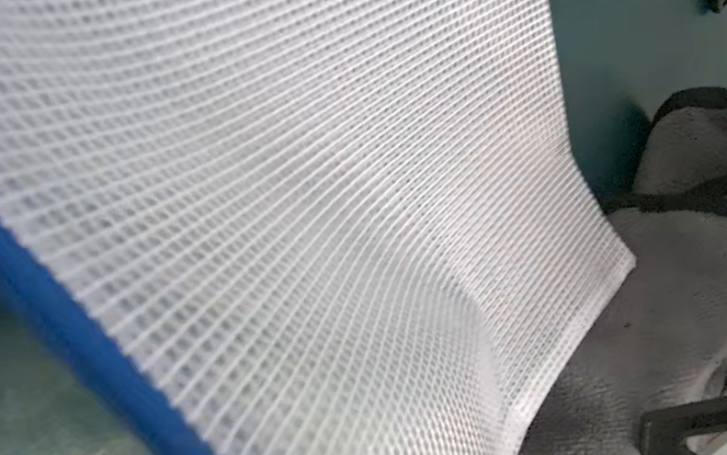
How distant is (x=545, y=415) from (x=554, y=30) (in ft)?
0.455

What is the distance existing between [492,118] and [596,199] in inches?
3.49

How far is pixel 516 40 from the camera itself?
0.744 ft

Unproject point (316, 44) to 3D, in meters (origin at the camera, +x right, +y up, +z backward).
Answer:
(-0.011, 0.042, -0.162)

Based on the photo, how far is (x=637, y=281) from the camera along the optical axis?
23.8 cm

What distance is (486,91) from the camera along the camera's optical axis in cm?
21.7

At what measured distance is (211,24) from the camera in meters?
0.142

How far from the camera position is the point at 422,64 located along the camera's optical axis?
0.192 metres

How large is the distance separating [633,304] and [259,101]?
0.163 m

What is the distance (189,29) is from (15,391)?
8.5cm

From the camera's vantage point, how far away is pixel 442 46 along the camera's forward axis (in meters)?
0.198

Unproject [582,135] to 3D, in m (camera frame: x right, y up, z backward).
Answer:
(0.095, 0.035, -0.269)

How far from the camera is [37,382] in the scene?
14.2 centimetres

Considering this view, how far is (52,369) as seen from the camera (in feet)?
0.471

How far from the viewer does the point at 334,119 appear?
0.168m

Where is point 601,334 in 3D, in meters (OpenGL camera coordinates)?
(0.091, -0.039, -0.229)

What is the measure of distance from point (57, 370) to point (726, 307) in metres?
0.230
